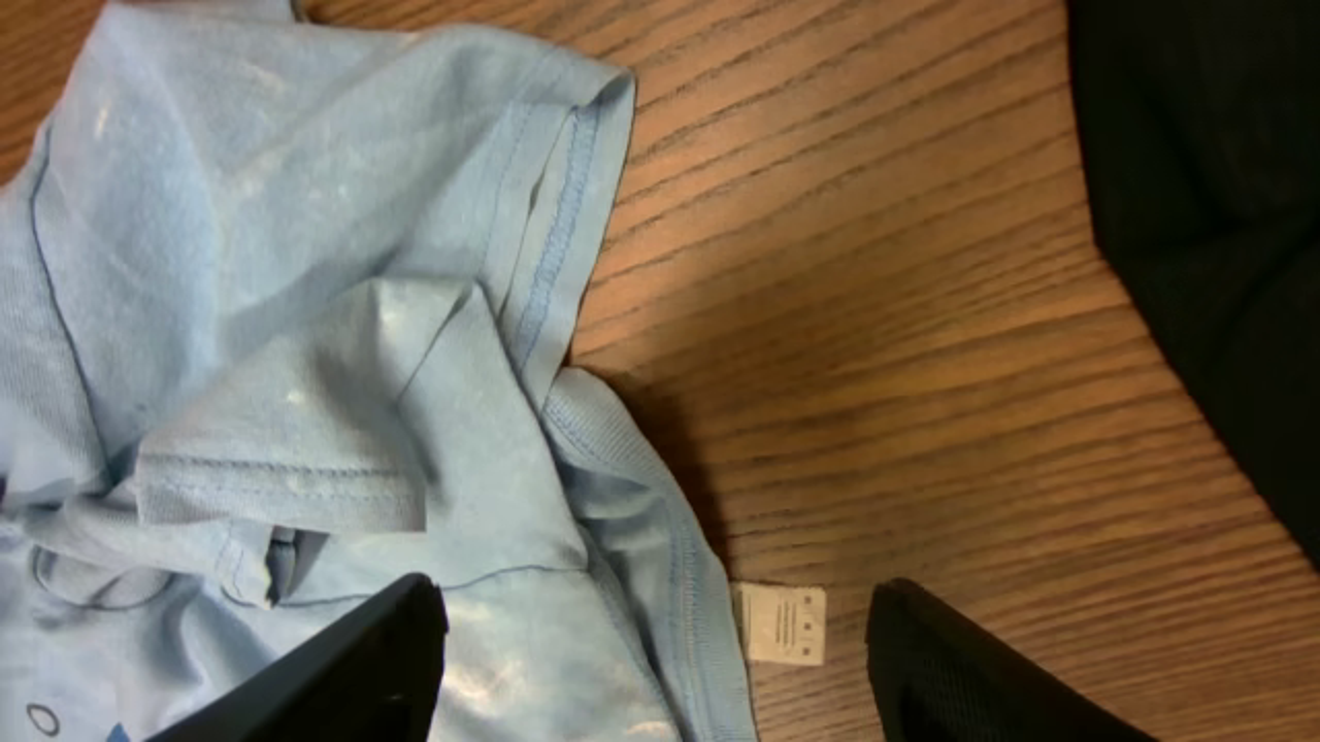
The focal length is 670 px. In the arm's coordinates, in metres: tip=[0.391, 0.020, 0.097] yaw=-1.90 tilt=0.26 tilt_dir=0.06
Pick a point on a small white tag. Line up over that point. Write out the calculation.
Small white tag: at (776, 611)
Going straight down, the gripper lands at: (691, 421)
Gap right in the image ≈ 0.028 m
Gap up in the image ≈ -0.059 m
Image right, in the arm's axes = (cos(yaw), sin(yaw)) = (cos(-1.90), sin(-1.90)) = (-0.323, -0.946)
Image up, in the arm's axes = (-sin(yaw), cos(yaw)) = (0.946, -0.323)
Move = gap right × image right + gap up × image up = 0.028 × (-0.323, -0.946) + (-0.059) × (0.946, -0.323) = (-0.065, -0.007) m
Goal = tip + move = (0.391, 0.020) + (-0.065, -0.007) = (0.326, 0.013) m
Length of the move = √((-0.065)² + (-0.007)²) = 0.065 m
Lined up before the move (within 0.02 m)? 0.065 ≥ 0.02, so no
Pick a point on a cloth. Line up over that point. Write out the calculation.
Cloth: at (304, 205)
Going straight down, the gripper lands at: (691, 421)
Gap right in the image ≈ -0.097 m
Gap up in the image ≈ 0.061 m
Image right, in the arm's axes = (cos(yaw), sin(yaw)) = (cos(-1.90), sin(-1.90)) = (-0.323, -0.946)
Image up, in the arm's axes = (-sin(yaw), cos(yaw)) = (0.946, -0.323)
Move = gap right × image right + gap up × image up = -0.097 × (-0.323, -0.946) + 0.061 × (0.946, -0.323) = (0.089, 0.072) m
Goal = tip + move = (0.391, 0.020) + (0.089, 0.072) = (0.480, 0.092) m
Length of the move = √(0.089² + 0.072²) = 0.114 m
Lined up before the move (within 0.02 m)? 0.114 ≥ 0.02, so no
